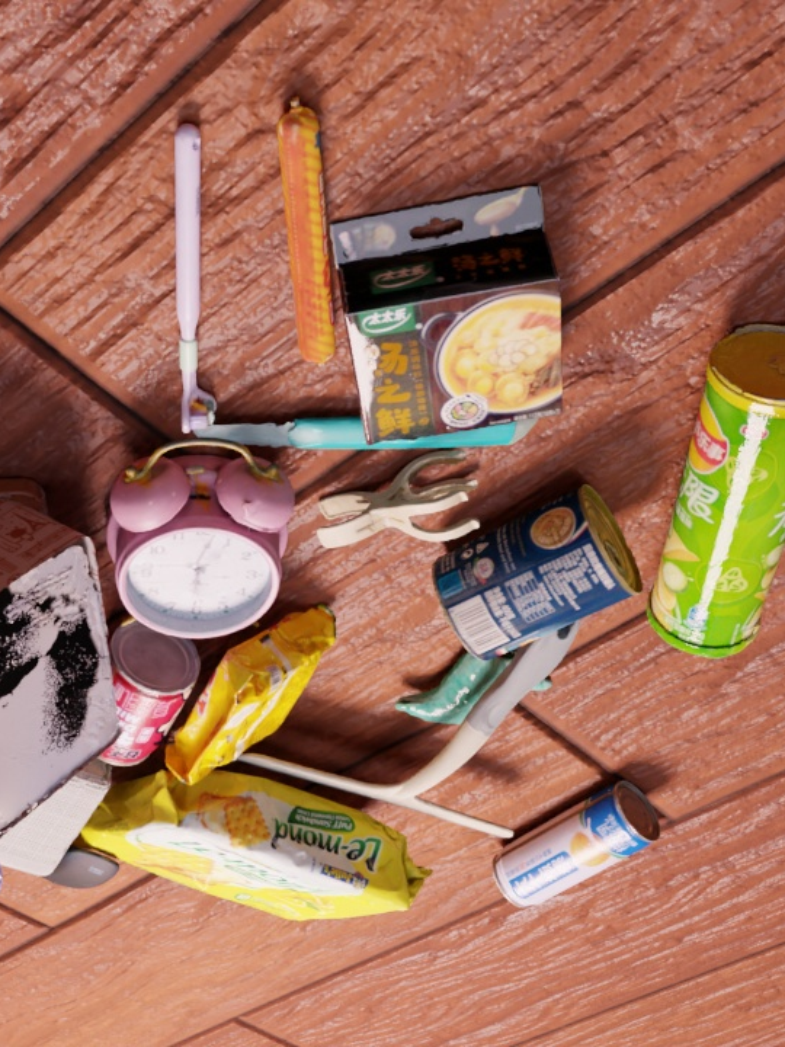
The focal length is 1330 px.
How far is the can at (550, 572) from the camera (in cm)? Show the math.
Edges: (447, 616), (622, 532)
Real span across the line of sight ~ 12.3 cm
Apparent span = sqrt((622 - 447)**2 + (616 - 532)**2) = 194 px
Depth = focal length * real span / apparent span = 1330 * 12.3 / 194 = 84.3 cm
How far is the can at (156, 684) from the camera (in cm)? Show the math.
Edges: (137, 621), (124, 767)
Real span across the line of sight ~ 10.3 cm
Apparent span = sqrt((137 - 124)**2 + (767 - 621)**2) = 147 px
Depth = focal length * real span / apparent span = 1330 * 10.3 / 147 = 93.2 cm
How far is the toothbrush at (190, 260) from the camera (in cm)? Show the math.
Edges: (186, 123), (200, 429)
Real span across the line of sight ~ 16.7 cm
Apparent span = sqrt((200 - 186)**2 + (429 - 123)**2) = 306 px
Depth = focal length * real span / apparent span = 1330 * 16.7 / 306 = 72.6 cm
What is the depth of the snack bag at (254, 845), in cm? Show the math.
Edges: (112, 791), (415, 898)
Real span across the line of sight ~ 24.9 cm
Apparent span = sqrt((415 - 112)**2 + (898 - 791)**2) = 321 px
Depth = focal length * real span / apparent span = 1330 * 24.9 / 321 = 103.2 cm
